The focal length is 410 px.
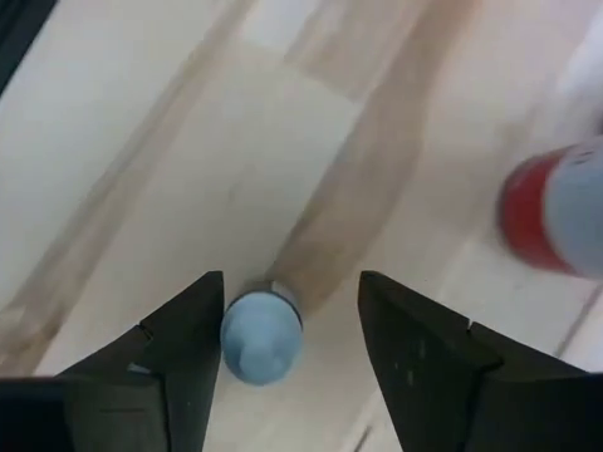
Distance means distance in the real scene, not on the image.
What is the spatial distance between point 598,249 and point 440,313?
0.04 metres

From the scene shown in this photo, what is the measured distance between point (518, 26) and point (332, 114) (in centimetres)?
5.9

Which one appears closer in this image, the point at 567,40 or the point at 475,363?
the point at 475,363

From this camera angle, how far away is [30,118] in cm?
11.5

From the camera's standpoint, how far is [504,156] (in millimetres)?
122

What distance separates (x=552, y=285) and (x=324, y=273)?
0.210 ft

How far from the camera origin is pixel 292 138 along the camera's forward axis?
0.12 metres

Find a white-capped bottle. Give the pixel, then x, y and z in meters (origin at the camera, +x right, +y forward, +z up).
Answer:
(261, 338), at (-0.008, 0.080, -0.022)

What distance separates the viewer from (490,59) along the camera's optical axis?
0.400 feet

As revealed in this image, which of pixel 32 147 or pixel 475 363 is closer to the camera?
pixel 475 363

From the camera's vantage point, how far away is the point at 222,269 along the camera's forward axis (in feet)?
0.38

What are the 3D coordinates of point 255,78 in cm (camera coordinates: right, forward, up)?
(-1.4, 11.8, 4.3)

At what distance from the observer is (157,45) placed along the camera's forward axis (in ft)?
0.38

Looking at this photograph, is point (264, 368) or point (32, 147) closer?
point (264, 368)

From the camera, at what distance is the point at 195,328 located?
0.07 metres

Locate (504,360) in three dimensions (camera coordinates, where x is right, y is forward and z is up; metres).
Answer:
(0.031, 0.067, -0.021)

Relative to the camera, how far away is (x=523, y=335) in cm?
12.1
